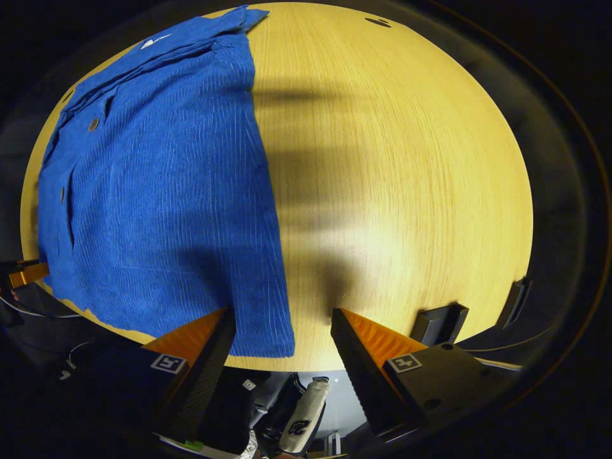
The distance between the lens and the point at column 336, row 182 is 14.0 cm.
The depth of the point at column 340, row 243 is 14.2 cm.
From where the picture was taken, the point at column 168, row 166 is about 12.5 cm away.
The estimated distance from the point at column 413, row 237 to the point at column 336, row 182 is 7.7 cm.
